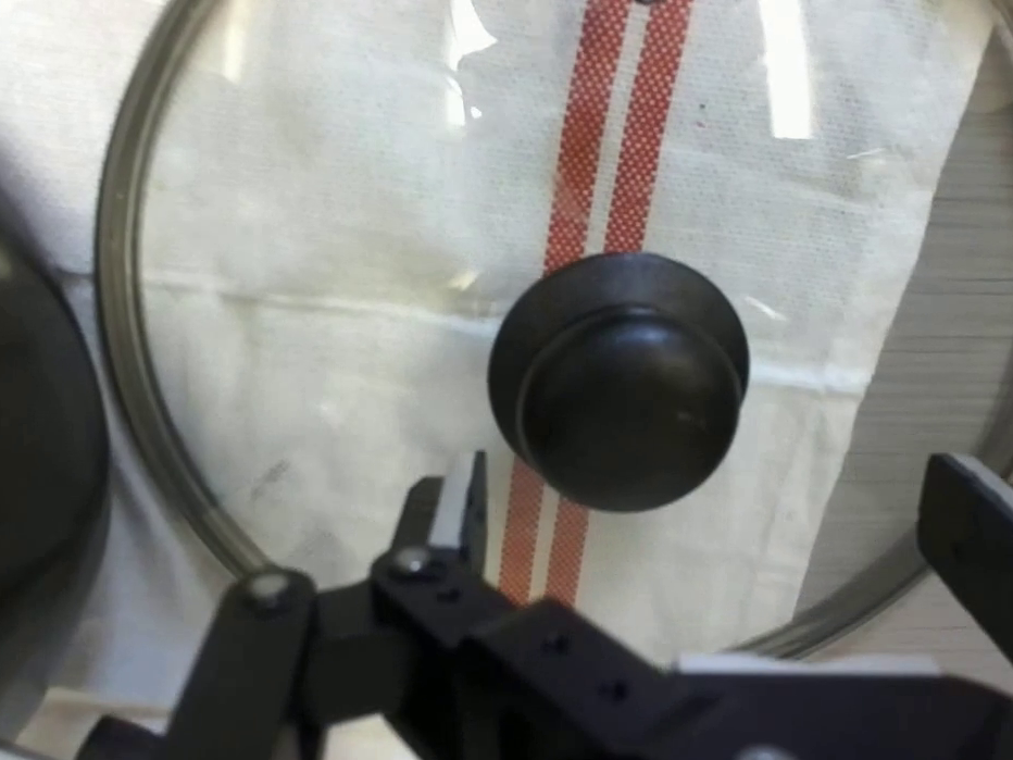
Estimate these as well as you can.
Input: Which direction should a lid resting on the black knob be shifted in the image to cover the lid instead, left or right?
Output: Left.
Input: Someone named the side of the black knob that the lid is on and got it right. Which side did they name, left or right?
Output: Left.
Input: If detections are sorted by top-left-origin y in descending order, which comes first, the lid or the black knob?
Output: The black knob.
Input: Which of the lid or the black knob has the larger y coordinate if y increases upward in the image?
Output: The lid.
